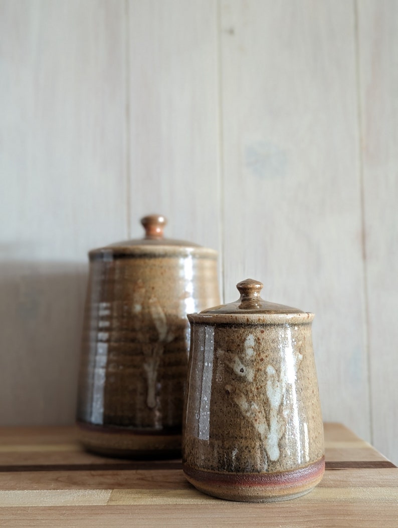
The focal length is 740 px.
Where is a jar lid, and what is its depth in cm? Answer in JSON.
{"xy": [151, 244], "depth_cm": 71.2}
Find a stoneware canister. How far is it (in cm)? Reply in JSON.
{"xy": [141, 341], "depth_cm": 69.7}
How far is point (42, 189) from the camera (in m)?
0.849
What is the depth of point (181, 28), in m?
0.855
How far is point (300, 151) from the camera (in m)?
0.849
